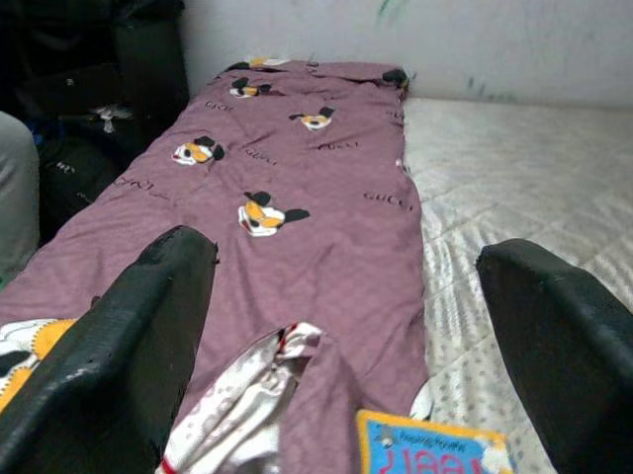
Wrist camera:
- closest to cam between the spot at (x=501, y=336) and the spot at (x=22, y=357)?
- The spot at (x=501, y=336).
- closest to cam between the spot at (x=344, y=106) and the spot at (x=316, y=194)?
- The spot at (x=316, y=194).
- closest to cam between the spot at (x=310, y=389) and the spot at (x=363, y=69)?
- The spot at (x=310, y=389).
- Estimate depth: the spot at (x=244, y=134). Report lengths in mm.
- Approx. 960 millimetres.
